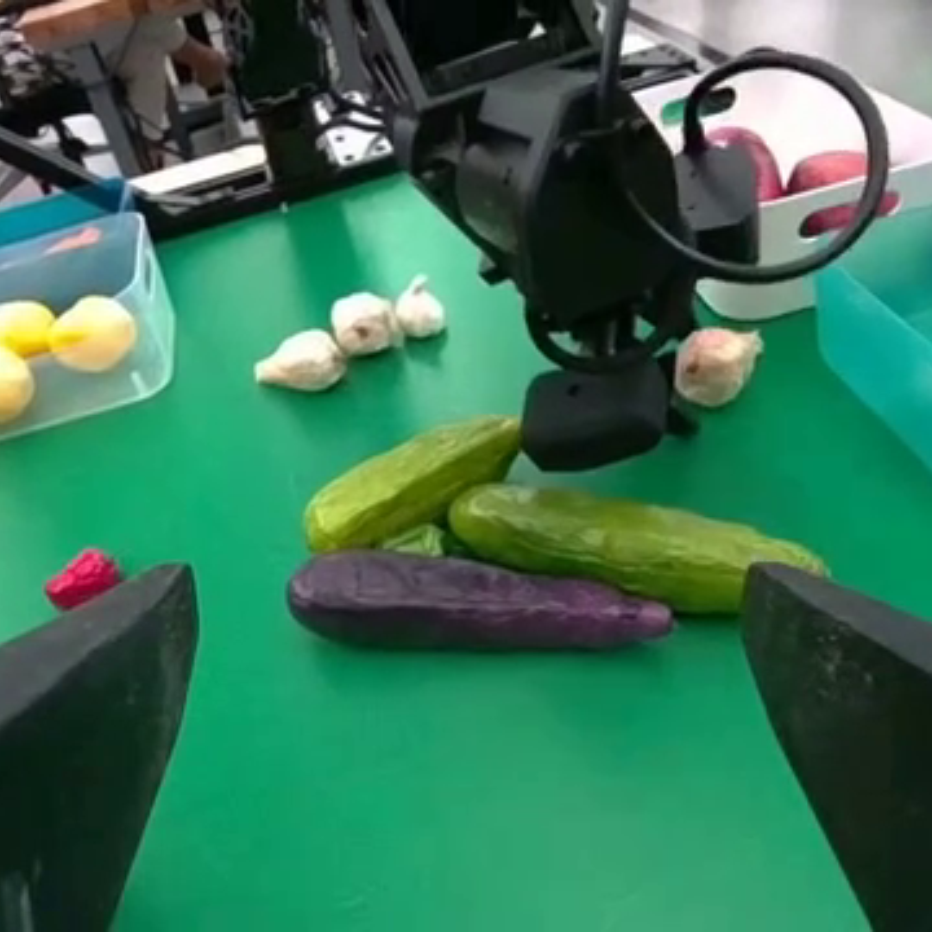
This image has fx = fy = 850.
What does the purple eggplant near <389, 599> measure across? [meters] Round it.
approximately 0.04 meters
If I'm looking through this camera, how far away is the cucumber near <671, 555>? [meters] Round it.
approximately 0.37 meters
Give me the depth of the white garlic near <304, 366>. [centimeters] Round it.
approximately 57 centimeters
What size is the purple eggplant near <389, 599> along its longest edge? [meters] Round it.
approximately 0.17 meters
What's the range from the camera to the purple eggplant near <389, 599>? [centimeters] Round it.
approximately 37 centimeters
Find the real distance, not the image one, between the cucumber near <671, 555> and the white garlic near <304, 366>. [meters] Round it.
approximately 0.29 meters
